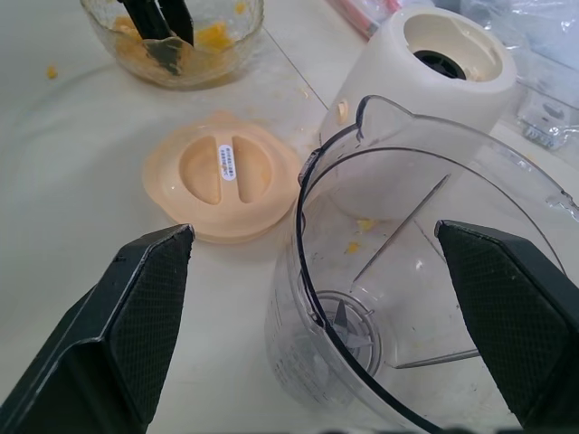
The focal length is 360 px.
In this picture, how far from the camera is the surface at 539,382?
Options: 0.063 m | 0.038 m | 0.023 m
0.063 m
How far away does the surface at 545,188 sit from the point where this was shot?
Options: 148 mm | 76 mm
148 mm
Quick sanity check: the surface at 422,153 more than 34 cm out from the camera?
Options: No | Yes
No
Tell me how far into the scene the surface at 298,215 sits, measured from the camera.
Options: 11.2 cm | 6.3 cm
11.2 cm
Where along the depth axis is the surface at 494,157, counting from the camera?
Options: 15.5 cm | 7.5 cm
15.5 cm
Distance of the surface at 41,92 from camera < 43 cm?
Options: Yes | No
Yes
